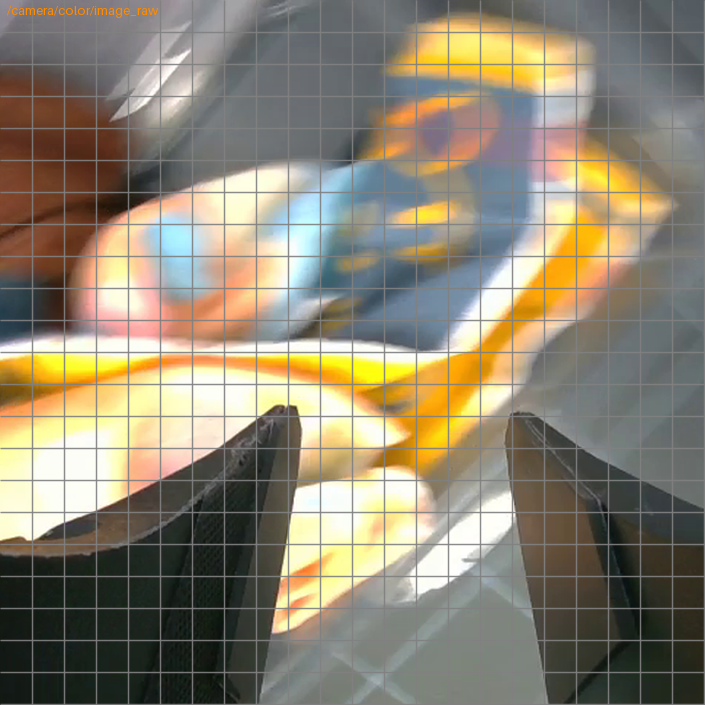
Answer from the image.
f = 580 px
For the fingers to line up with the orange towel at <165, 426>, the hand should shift 10 centimeters left.
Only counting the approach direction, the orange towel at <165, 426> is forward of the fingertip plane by 4 centimeters.
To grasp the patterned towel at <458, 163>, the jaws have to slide right.
